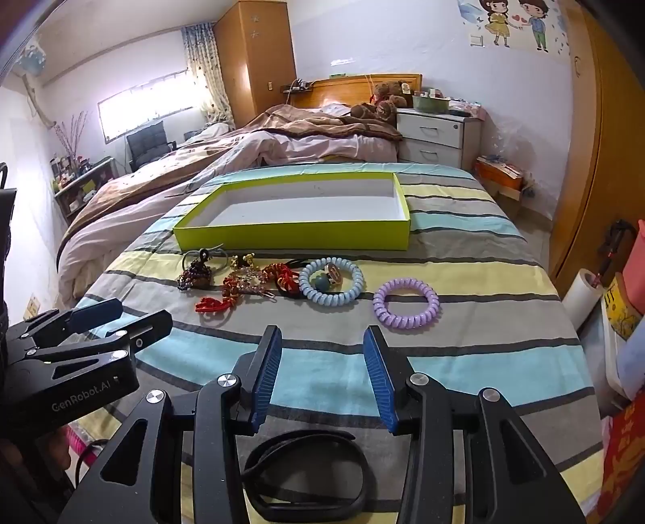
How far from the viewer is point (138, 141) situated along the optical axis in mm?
1846

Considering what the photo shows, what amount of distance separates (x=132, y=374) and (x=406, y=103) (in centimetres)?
163.2

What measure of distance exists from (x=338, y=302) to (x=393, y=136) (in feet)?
4.26

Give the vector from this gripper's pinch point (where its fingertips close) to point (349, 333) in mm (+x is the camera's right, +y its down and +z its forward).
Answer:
(19, 8, 43)

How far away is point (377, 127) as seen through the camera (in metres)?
1.18

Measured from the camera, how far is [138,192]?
695mm

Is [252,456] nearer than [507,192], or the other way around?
[252,456]

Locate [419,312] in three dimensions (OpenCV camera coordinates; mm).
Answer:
(77, 33, 180)

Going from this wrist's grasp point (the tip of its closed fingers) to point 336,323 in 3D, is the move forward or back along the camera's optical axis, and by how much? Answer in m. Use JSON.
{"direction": "forward", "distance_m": 0.053}

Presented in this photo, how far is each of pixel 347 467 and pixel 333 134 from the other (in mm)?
1251

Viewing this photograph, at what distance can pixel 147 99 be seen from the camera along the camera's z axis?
1.78m

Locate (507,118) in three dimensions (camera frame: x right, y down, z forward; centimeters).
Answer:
(113.3, -92.0, 96.1)

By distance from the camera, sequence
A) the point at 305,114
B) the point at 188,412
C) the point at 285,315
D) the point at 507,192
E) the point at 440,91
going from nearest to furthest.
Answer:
the point at 188,412
the point at 285,315
the point at 507,192
the point at 440,91
the point at 305,114

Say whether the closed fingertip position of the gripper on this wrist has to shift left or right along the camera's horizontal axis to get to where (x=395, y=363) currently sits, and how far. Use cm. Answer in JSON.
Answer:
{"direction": "right", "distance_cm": 2.7}

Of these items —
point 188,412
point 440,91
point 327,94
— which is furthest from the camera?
point 327,94

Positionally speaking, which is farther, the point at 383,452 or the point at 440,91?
the point at 440,91

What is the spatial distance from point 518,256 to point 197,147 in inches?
77.87

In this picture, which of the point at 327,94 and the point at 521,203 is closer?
the point at 521,203

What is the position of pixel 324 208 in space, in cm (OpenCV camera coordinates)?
(0.5, -8.3, 32.5)

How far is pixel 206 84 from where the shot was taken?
2.04 m

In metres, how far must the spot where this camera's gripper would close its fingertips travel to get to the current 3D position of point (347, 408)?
0.05

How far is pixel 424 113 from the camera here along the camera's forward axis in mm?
1019

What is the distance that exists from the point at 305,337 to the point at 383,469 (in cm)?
10.6

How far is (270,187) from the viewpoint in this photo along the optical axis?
1.223 feet

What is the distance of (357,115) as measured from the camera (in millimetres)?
1298

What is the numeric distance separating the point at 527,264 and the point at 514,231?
6.9 cm

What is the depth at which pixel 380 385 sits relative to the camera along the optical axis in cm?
8.6
